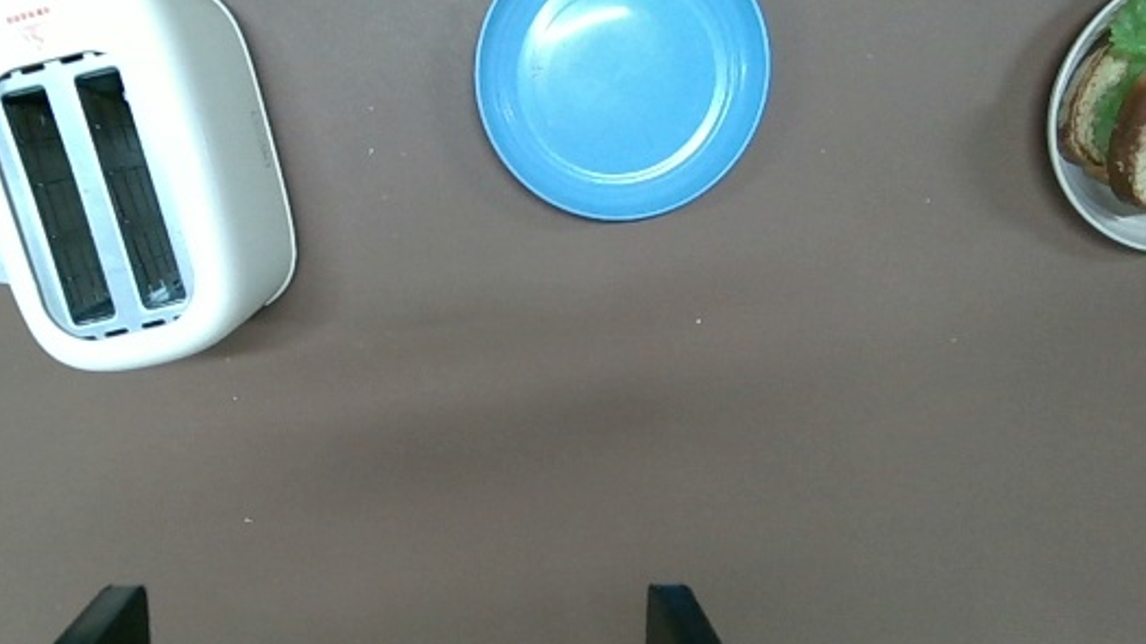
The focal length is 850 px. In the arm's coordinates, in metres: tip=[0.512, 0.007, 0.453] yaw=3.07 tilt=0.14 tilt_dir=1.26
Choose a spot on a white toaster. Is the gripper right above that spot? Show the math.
White toaster: pixel (110, 116)
Where the gripper would land: (461, 226)
Error right in the picture: about -0.195 m
Error up in the picture: about 0.085 m
Picture right, in the arm's axes = (cos(yaw), sin(yaw)) = (cos(3.07), sin(3.07)) = (-0.997, 0.072)
Picture up, in the arm's axes = (-sin(yaw), cos(yaw)) = (-0.072, -0.997)
Move = error right * picture right + error up * picture up = -0.195 * (-0.997, 0.072) + 0.085 * (-0.072, -0.997) = (0.188, -0.099) m
Target = tip + move = (0.512, 0.007) + (0.188, -0.099) = (0.700, -0.092) m
Length of the move = sqrt(0.188^2 + (-0.099)^2) = 0.212 m
Lined up (within 0.02 m)? 0.212 >= 0.02, so no
